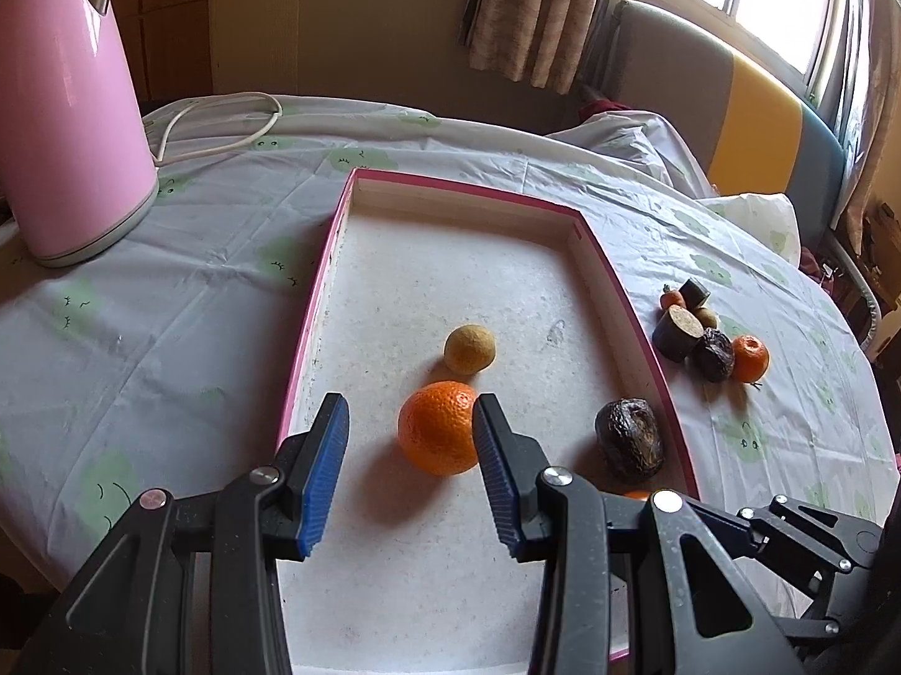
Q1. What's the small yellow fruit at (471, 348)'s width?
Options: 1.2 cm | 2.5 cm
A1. 2.5 cm

